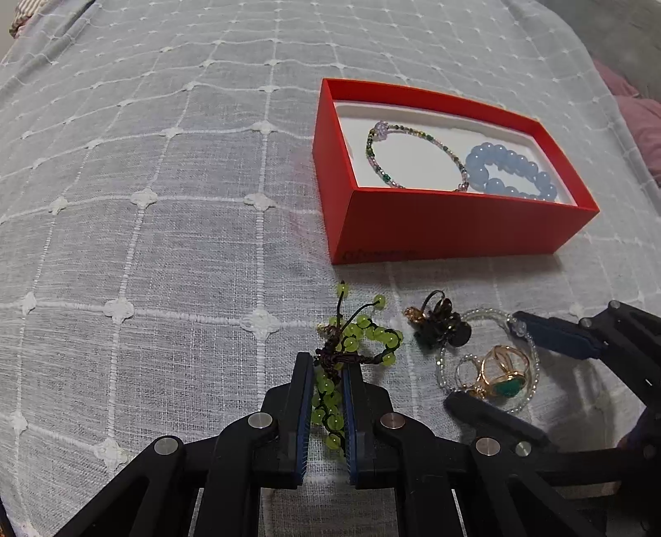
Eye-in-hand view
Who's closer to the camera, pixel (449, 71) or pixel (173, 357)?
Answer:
pixel (173, 357)
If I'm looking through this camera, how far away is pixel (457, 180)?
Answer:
150 mm
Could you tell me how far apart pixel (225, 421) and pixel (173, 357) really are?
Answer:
38 mm
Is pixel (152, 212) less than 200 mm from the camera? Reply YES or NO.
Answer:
YES
